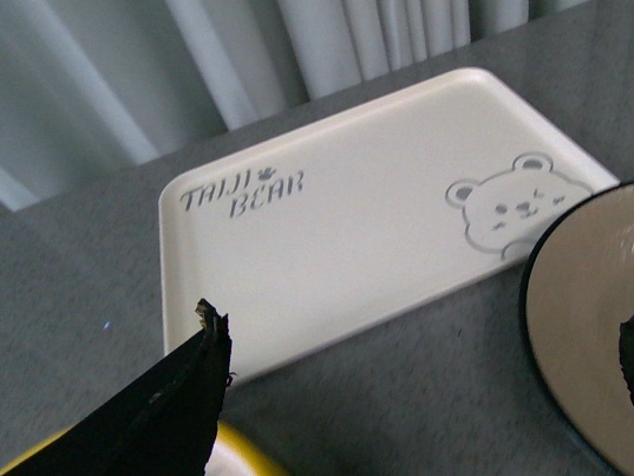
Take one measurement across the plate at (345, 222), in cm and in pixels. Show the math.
Physical span ~ 38.3 cm
Opposite edges: (163, 299), (557, 128)
Span in pixels = sqrt((557 - 163)**2 + (299 - 128)**2) = 430 px
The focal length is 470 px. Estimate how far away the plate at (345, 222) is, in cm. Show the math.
Depth = focal length * physical span / span in pixels = 470 * 38.3 / 430 = 41.9 cm
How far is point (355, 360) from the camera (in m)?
0.330
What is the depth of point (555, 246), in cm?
30.4
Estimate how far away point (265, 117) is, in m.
0.586
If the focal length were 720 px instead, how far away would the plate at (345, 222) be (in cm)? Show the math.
Depth = focal length * physical span / span in pixels = 720 * 38.3 / 430 = 64.1 cm
